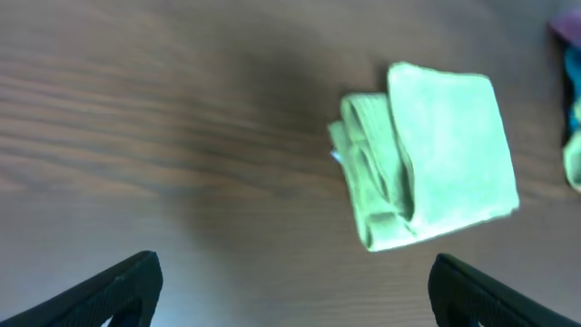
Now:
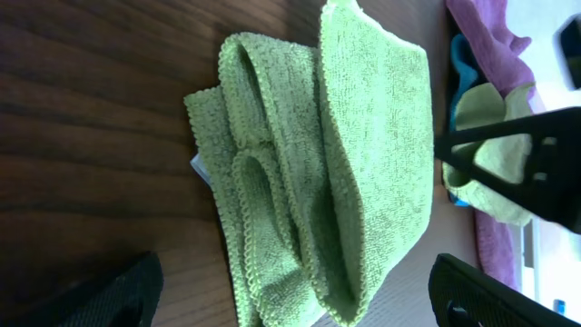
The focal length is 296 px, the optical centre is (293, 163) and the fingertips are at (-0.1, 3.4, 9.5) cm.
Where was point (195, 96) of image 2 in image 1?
[332, 124]
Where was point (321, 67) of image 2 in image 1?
[391, 105]
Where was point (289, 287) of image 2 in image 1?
[384, 216]
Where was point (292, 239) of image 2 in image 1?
[383, 188]
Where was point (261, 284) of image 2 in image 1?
[368, 212]
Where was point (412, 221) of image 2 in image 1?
[482, 190]
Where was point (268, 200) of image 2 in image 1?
[368, 169]
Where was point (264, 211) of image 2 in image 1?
[366, 174]
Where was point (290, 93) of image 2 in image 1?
[376, 119]
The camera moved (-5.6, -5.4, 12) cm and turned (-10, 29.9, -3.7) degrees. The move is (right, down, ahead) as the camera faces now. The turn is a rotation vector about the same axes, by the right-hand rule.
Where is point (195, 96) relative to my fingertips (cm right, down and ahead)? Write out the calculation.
In image 1: (332, 124)
Lens distortion: small
Corrected for the turn = (332, 124) rotated by (10, -29.9, 3.7) degrees = (174, 61)
Disparity in y = 61 - 96 = -35 px
Pixels from centre = 61 - 163 = -102 px
Depth = (focal length · move down - pixels from centre · move ahead) / disparity = (296 · (-5.4) - (-102) · 12) / (-35) = (-1598.4 - (-1224)) / (-35) = -374.4 / (-35) = 10.7 cm
Right of the camera = (x - centre x) · depth / focal length = (195 - 293) · 10.7 / 296 = -3.5 cm
Down from the camera = (y - centre y) · depth / focal length = (96 - 163) · 10.7 / 296 = -2.4 cm
Offset = (right, down, depth) - fingertips = (-3.5, -2.4, 10.7) - (-0.1, 3.4, 9.5) = (-3.4, -5.8, 1.2) cm
Is that point where the fingertips would close? no
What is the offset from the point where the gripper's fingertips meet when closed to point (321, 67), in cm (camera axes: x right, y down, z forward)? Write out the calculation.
In image 1: (391, 105)
Lens distortion: small
Corrected for the turn = (391, 105) rotated by (10, -29.9, 3.7) degrees = (238, 53)
Disparity in x = 238 - 321 = -83 px
Pixels from centre = 238 - 293 = -55 px
Depth = (focal length · move right - pixels from centre · move ahead) / disparity = (296 · (-5.6) - (-55) · 12) / (-83) = (-1657.6 - (-660)) / (-83) = -997.6 / (-83) = 12.0 cm
Right of the camera = (x - centre x) · depth / focal length = (321 - 293) · 12.0 / 296 = 1.1 cm
Down from the camera = (y - centre y) · depth / focal length = (67 - 163) · 12.0 / 296 = -3.9 cm
Offset = (right, down, depth) - fingertips = (1.1, -3.9, 12.0) - (-0.1, 3.4, 9.5) = (1.2, -7.3, 2.5) cm
Is that point where the fingertips would close? no
